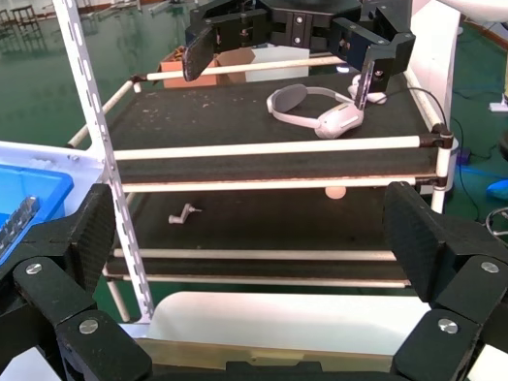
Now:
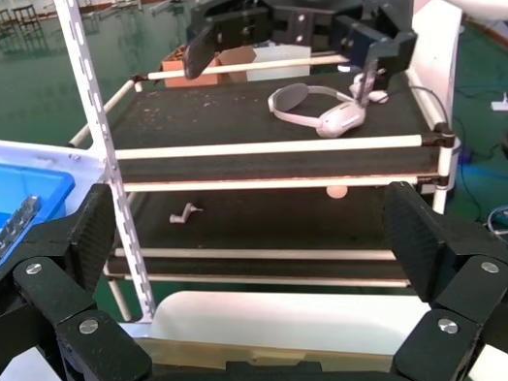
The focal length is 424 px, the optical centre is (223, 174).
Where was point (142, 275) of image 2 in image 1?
[140, 276]
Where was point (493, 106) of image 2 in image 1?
[492, 107]
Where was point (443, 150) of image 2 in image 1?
[441, 151]
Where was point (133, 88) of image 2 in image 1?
[132, 89]
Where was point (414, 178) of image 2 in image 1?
[412, 179]
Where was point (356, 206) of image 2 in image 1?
[354, 206]
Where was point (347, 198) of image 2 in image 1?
[346, 198]
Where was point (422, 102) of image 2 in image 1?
[420, 103]
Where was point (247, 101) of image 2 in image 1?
[246, 102]
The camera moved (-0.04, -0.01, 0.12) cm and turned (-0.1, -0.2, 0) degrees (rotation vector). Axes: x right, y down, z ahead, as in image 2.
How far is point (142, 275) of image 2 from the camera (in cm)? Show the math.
Same point in image 1: (140, 276)
Lens distortion: small
Corrected for the turn = (140, 276) rotated by (0.1, 0.2, 0) degrees = (142, 275)
Disparity in x = 142 - 142 = 0 px, too small to triangulate
Depth ~ 76.5 cm
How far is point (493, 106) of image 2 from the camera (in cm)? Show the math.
Same point in image 1: (492, 107)
Lens distortion: small
Corrected for the turn = (492, 107) rotated by (0.1, 0.2, 0) degrees = (494, 106)
Disparity in x = 494 - 493 = 1 px, too small to triangulate
Depth ~ 279.1 cm
